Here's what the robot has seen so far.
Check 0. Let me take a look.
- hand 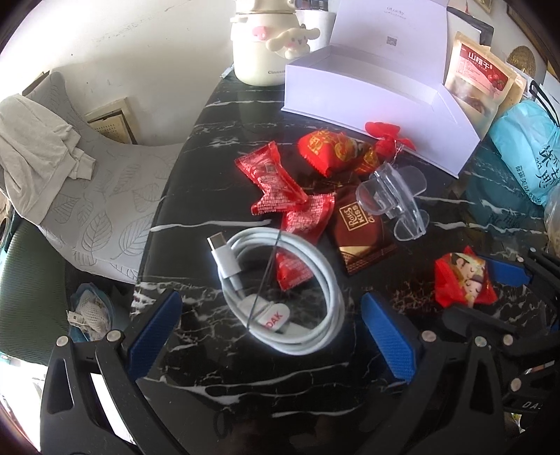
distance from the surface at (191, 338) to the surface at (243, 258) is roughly 6 cm
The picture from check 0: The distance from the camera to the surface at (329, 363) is 10 cm.
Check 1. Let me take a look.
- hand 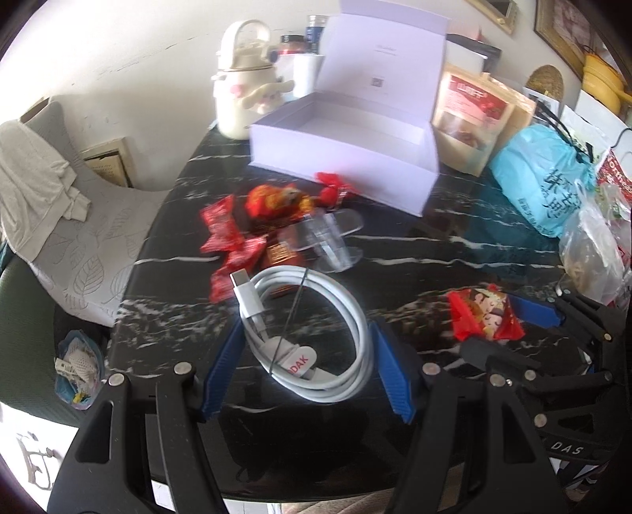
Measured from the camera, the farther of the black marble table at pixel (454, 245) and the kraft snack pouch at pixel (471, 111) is the kraft snack pouch.
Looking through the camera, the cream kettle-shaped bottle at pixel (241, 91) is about 27 cm away.
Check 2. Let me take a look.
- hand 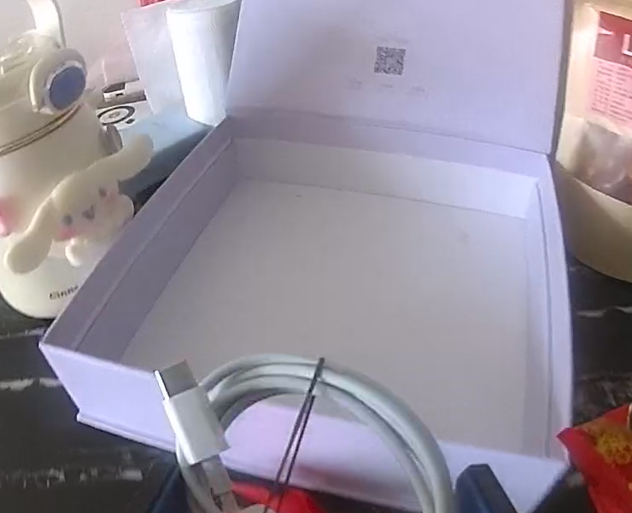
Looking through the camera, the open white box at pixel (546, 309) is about 24 cm away.
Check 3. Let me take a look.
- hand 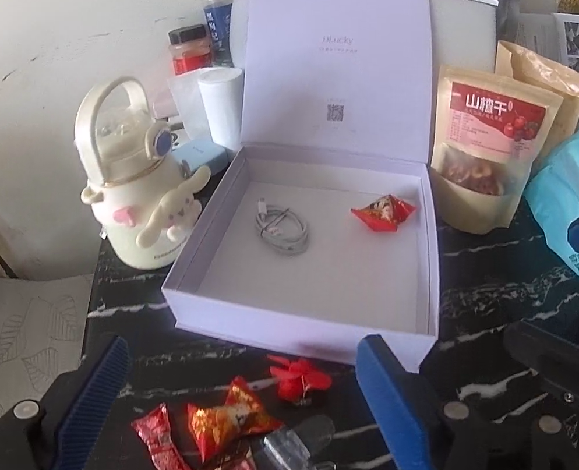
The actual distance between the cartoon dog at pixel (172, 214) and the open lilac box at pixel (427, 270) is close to 24 cm.
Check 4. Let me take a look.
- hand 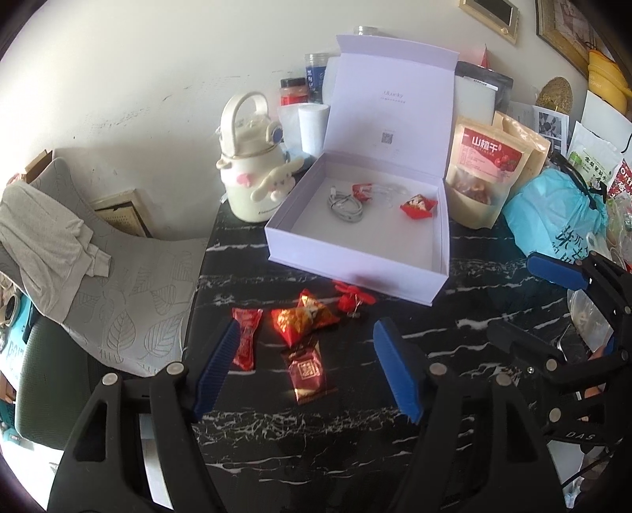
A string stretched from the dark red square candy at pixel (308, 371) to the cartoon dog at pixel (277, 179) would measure 24 cm.
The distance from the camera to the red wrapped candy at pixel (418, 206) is 35 cm.
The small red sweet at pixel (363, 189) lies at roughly 39 cm from the camera.
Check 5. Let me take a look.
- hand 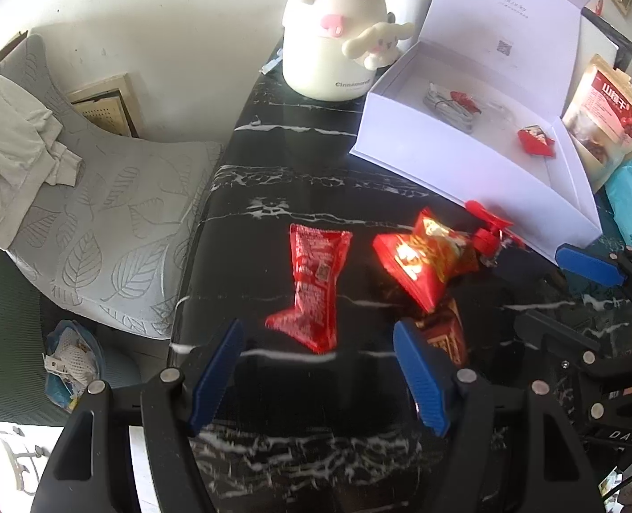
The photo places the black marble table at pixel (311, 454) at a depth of 11 cm.
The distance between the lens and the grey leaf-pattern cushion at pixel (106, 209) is 48 cm.
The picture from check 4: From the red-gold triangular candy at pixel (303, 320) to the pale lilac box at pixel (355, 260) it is 9 cm.
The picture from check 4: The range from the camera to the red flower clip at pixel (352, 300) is 26 cm.
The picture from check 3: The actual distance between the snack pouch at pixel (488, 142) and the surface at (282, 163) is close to 24 cm.
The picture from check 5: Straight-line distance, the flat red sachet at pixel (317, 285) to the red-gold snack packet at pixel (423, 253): 6 cm.
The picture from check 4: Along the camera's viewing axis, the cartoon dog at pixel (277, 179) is 31 cm out.
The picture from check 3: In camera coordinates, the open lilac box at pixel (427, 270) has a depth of 31 cm.
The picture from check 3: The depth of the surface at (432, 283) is 29 cm.
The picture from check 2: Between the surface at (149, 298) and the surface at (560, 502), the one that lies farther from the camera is the surface at (149, 298).
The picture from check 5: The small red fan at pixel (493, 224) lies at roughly 16 cm from the camera.
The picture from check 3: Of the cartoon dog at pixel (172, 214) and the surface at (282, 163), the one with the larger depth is the surface at (282, 163).
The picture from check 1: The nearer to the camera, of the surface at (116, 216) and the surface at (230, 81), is the surface at (230, 81).
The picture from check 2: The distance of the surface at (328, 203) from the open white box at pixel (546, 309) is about 17 cm.
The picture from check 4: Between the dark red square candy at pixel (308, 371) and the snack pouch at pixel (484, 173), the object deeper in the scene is the snack pouch.
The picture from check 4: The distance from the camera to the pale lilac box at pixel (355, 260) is 27 cm.
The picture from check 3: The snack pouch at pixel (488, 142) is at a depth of 32 cm.
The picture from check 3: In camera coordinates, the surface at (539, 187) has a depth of 37 cm.
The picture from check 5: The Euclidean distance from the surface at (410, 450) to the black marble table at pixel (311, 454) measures 5 cm.
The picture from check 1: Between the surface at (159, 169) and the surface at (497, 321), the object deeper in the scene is the surface at (159, 169).
